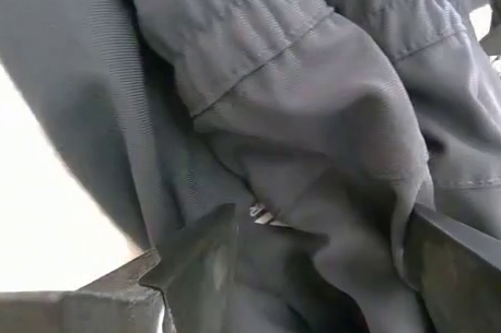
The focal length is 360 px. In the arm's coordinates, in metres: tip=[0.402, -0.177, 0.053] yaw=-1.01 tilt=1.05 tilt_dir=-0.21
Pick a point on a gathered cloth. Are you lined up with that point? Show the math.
Gathered cloth: at (306, 146)
Where the gripper would land if lowered straight down: (320, 221)
Gap right in the picture: about -0.011 m
Gap up in the picture: about 0.021 m
Picture right, in the arm's axes = (cos(yaw), sin(yaw)) = (cos(-1.01), sin(-1.01)) = (0.532, -0.847)
Picture up, in the arm's axes = (-sin(yaw), cos(yaw)) = (0.847, 0.532)
Move = gap right * picture right + gap up * picture up = -0.011 * (0.532, -0.847) + 0.021 * (0.847, 0.532) = (0.012, 0.020) m
Goal = tip + move = (0.402, -0.177) + (0.012, 0.020) = (0.414, -0.157) m
Distance to move = sqrt(0.012^2 + 0.020^2) = 0.023 m
Lined up (within 0.02 m)? 0.023 >= 0.02, so no
